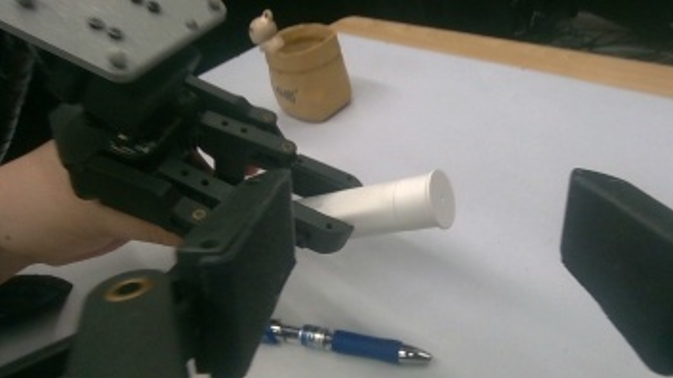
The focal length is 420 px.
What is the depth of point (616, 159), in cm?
31.1
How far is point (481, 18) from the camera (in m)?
1.64
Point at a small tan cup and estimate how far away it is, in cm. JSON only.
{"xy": [305, 63], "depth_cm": 38.8}
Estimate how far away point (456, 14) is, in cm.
166.6
